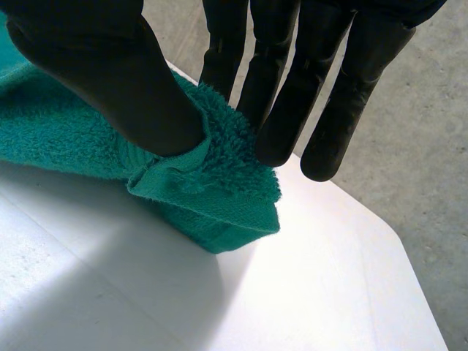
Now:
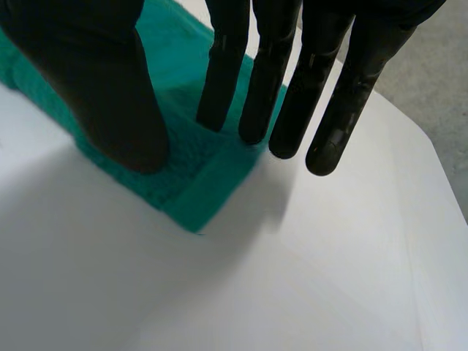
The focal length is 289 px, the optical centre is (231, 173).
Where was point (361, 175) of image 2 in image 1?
[335, 306]
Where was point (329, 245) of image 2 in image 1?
out of view
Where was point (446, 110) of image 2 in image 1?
[408, 209]
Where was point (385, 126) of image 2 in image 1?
[355, 234]
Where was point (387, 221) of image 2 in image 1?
out of view
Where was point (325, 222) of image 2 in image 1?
out of view
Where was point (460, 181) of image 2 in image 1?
[432, 274]
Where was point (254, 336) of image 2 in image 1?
out of view
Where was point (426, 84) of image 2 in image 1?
[388, 187]
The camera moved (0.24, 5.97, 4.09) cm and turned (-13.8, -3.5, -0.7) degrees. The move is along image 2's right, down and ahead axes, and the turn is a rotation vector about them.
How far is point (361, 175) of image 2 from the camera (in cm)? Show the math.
Same point in image 1: (335, 306)
Lens distortion: small
With the camera's turn undone = (335, 306) rotated by (13.8, 3.5, 0.7) degrees = (345, 232)
Disparity in y = 232 - 175 = 57 px
Pixels from centre = 232 - 173 = 59 px
Depth = (focal length · move down - pixels from centre · move ahead) / disparity = (289 · 5.97 - 59 · 4.09) / 57 = (1725.33 - 241.31) / 57 = 1484.02 / 57 = 26.0 cm
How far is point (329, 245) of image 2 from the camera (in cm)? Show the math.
Same point in image 1: out of view, so can't triangulate
Estimated depth ≈ 17.3 cm
